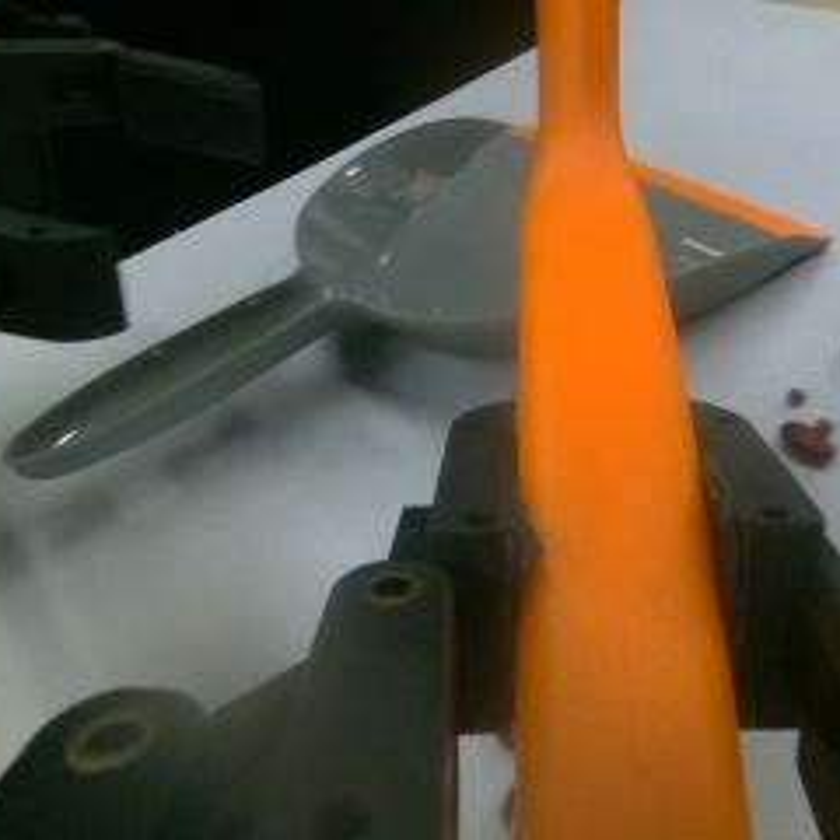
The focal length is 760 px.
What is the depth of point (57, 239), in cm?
13.2
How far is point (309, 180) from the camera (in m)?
0.39
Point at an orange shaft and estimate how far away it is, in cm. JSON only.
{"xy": [624, 705], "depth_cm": 6.9}
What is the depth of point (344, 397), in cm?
26.1
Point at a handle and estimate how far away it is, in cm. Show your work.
Pixel: (229, 348)
Opposite edges: (14, 467), (325, 298)
Size in the image = √((325 - 14)² + (467 - 298)²) = 354 px
Physical size ≈ 9.9 cm
Distance from the camera = focal length · physical size / size in the image = 760 · 9.9 / 354 = 21.3 cm
